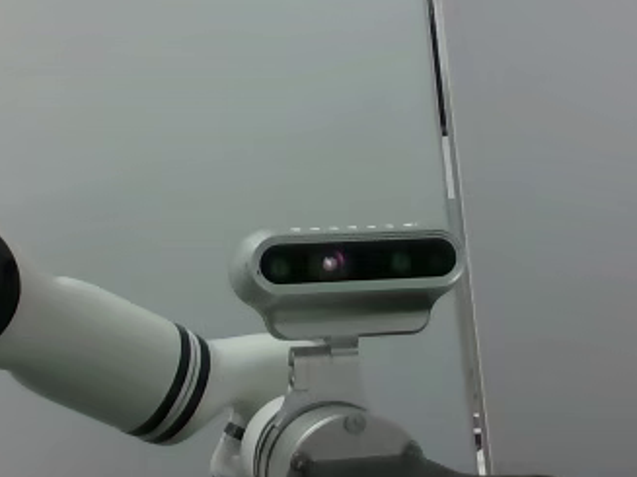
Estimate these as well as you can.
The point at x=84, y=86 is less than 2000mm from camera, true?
Yep

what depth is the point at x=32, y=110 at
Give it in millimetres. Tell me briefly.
Somewhere near 721mm.

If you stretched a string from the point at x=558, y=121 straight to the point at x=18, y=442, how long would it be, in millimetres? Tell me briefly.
About 377mm apart.

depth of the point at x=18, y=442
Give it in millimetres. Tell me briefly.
It's 703mm away.

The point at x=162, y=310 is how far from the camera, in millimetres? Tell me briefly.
714mm, roughly.

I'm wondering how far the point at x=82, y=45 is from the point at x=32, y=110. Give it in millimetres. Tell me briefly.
approx 50mm

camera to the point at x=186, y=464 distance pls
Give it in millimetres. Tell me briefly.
Roughly 703mm from the viewpoint.

